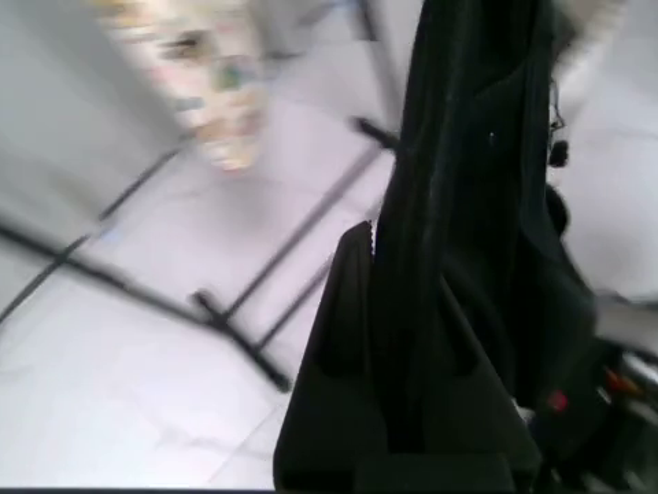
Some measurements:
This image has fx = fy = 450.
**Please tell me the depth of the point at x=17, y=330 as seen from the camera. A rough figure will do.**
1.4 metres

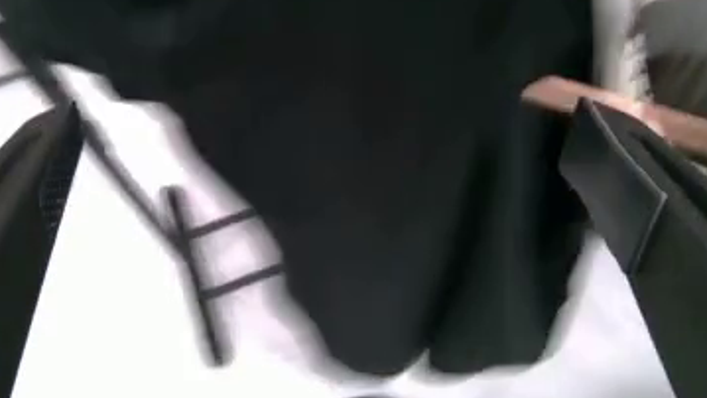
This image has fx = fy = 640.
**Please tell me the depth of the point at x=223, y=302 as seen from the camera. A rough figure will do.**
1.3 metres

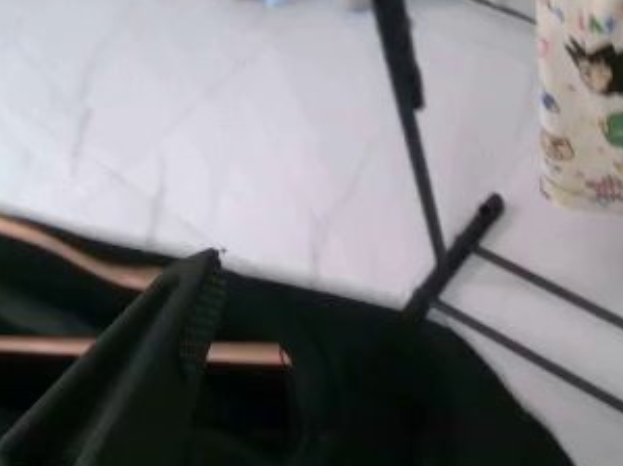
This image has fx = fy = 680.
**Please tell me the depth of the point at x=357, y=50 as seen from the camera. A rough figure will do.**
1.7 metres

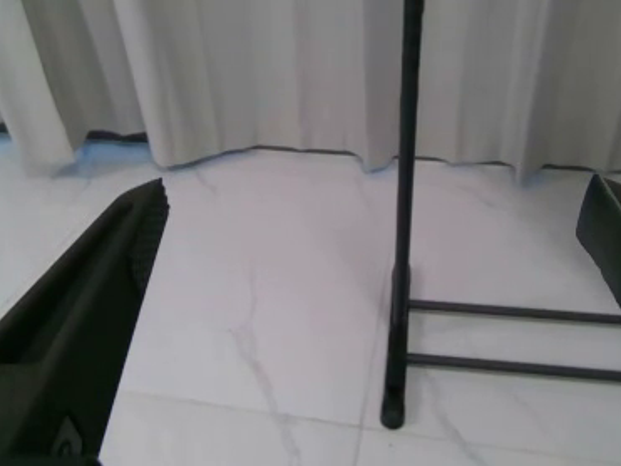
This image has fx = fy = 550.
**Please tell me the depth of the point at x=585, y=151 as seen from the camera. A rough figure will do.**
1.5 metres

